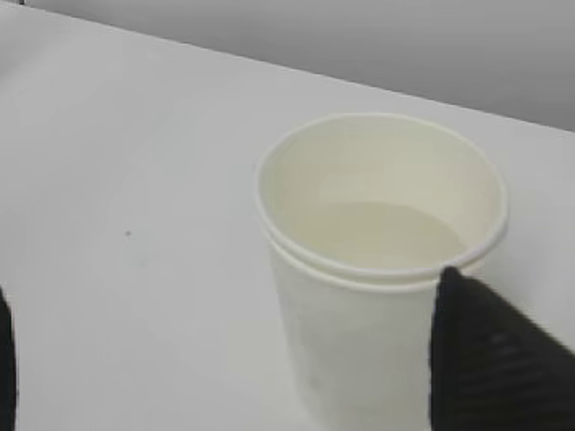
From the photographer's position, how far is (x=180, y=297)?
31.9 centimetres

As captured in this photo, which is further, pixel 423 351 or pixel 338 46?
pixel 338 46

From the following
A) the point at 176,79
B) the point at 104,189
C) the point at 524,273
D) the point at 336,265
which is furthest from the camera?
the point at 176,79

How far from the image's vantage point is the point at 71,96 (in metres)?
0.443

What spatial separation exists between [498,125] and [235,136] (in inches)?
5.19

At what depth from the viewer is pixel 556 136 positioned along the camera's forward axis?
39.4cm

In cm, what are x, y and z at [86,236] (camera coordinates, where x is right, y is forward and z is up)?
(-9.0, 35.0, -0.9)

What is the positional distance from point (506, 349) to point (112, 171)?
0.312 metres

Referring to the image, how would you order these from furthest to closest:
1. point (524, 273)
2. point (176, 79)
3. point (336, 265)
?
point (176, 79), point (524, 273), point (336, 265)

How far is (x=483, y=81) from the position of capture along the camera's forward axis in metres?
0.448

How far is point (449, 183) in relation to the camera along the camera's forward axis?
0.840ft

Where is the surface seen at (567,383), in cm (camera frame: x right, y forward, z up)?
(3.0, 8.9, -1.8)

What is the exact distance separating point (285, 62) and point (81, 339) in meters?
0.253

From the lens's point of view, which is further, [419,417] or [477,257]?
[419,417]

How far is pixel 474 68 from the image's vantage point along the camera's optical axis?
445 millimetres

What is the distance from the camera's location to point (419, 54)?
454mm

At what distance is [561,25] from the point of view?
41.0 cm

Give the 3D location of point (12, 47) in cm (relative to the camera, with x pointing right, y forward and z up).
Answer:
(-17.6, 49.1, 10.7)

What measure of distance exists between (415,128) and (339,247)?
5.2 cm

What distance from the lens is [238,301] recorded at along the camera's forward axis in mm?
317

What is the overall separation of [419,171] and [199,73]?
225mm

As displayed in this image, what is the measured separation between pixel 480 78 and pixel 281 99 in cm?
11.2

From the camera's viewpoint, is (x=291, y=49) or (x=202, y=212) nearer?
(x=202, y=212)
